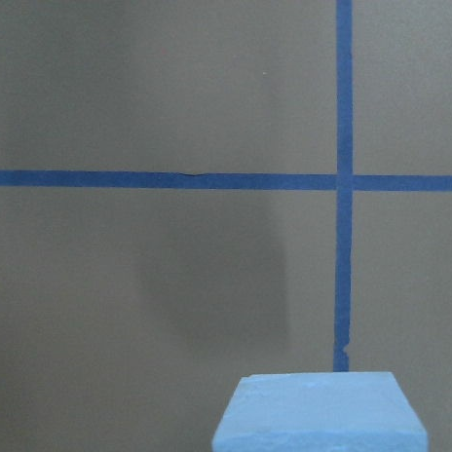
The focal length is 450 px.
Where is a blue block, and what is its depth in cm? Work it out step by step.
Pixel: (352, 419)
Endpoints: (222, 419), (418, 419)
Apparent size = 418 - 222 = 196 px
Physical size: about 6.1 cm
Distance = focal length * physical size / apparent size = 450 * 6.1 / 196 = 14.0 cm
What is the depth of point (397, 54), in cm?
28.0
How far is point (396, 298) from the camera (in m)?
0.281
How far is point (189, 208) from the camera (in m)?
0.279
